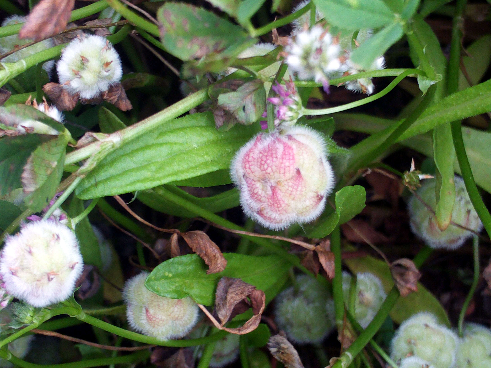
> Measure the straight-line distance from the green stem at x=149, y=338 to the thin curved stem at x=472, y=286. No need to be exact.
~5 cm
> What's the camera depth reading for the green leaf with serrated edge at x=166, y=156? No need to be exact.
~9 cm
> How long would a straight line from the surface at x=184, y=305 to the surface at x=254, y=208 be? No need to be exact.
~2 cm
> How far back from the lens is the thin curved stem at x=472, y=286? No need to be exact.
~11 cm
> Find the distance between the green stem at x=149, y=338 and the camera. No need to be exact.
~9 cm
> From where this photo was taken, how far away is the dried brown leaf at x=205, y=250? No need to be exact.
~9 cm
